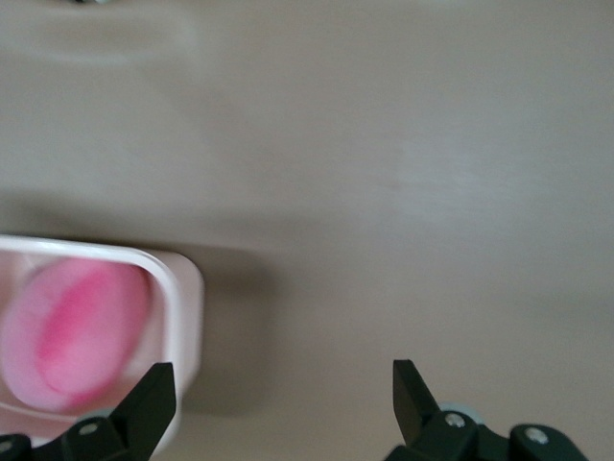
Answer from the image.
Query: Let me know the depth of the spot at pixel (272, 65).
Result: 49.9 cm
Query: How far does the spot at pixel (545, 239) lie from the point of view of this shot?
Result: 48.6 cm
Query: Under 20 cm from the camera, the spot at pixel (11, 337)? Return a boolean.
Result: false
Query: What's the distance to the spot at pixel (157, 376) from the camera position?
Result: 13.5 cm
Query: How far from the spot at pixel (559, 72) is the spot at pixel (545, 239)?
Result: 21.3 cm
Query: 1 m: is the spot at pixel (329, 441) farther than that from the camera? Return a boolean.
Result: false
